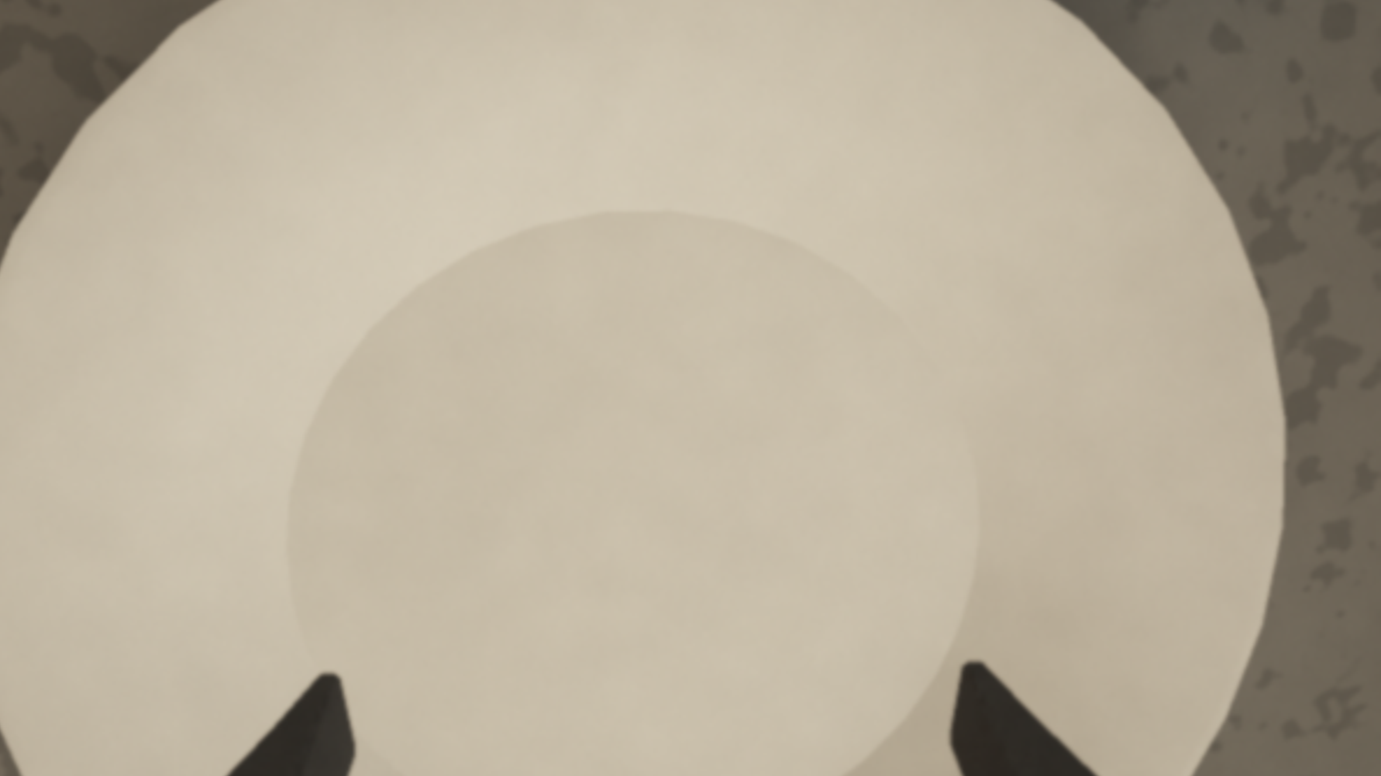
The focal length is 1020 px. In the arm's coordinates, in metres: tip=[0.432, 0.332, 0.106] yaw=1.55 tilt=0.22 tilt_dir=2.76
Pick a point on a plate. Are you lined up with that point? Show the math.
Plate: pixel (619, 444)
Spot straight below the gripper: (620, 515)
Error right in the picture ≈ 0.000 m
Error up in the picture ≈ 0.014 m
Picture right, in the arm's axes = (cos(yaw), sin(yaw)) = (cos(1.55), sin(1.55)) = (0.021, 1.000)
Picture up, in the arm's axes = (-sin(yaw), cos(yaw)) = (-1.000, 0.021)
Move = error right × picture right + error up × picture up = 0.000 × (0.021, 1.000) + 0.014 × (-1.000, 0.021) = (-0.014, 0.000) m
New position = tip + move = (0.432, 0.332) + (-0.014, 0.000) = (0.418, 0.332) m
Length of the move = √((-0.014)² + 0.000²) = 0.014 m
Lined up (within 0.02 m)? 0.014 < 0.02, so yes
